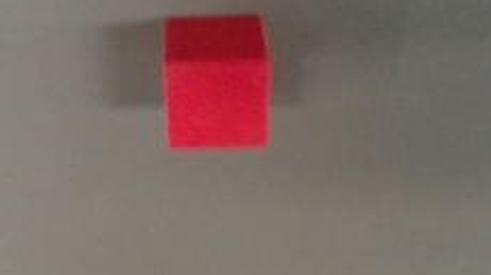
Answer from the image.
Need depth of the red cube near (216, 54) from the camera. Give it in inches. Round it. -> 11 in
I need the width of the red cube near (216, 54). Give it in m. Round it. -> 0.03 m
